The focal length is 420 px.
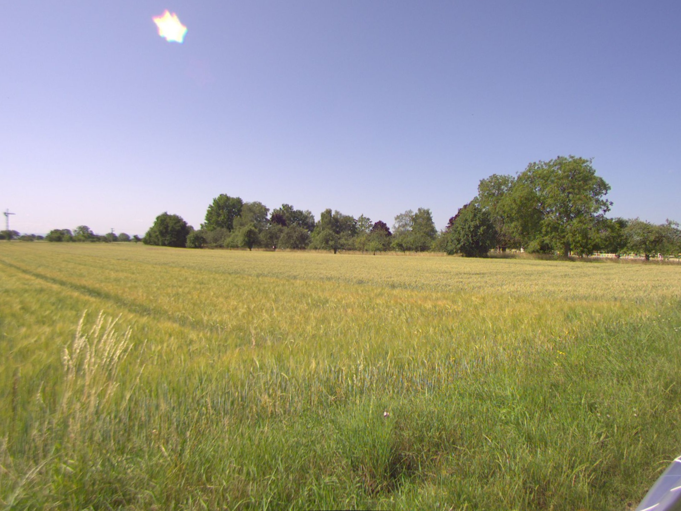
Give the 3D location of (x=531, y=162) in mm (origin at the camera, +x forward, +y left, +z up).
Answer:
(62268, -28472, 13267)

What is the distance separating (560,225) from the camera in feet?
192

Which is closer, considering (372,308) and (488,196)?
(372,308)

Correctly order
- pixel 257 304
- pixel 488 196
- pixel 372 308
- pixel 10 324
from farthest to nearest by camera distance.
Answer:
pixel 488 196 > pixel 257 304 > pixel 372 308 > pixel 10 324

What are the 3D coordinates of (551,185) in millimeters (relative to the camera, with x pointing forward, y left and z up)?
(57770, -29264, 9362)

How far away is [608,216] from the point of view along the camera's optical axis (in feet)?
182

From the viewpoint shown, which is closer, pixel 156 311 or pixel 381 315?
pixel 381 315

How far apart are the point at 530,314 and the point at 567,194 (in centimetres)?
5644

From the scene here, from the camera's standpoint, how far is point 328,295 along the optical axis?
13090mm

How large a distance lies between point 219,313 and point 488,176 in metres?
74.8

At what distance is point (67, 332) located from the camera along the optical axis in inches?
286

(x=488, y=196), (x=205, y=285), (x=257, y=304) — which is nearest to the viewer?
(x=257, y=304)

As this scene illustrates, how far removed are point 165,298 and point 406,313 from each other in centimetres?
846

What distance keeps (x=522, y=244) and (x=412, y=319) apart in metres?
69.7

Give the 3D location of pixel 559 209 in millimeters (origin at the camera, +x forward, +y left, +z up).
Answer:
(57799, -30367, 6122)

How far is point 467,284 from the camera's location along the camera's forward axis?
56.7ft

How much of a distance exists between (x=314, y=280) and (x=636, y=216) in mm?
52670

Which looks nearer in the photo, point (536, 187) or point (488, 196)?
point (536, 187)

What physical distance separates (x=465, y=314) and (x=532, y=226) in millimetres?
56454

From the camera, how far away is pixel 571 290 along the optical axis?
13.7 metres

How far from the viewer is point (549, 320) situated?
7055 mm

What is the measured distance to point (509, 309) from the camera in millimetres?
8823

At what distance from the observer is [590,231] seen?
180 ft
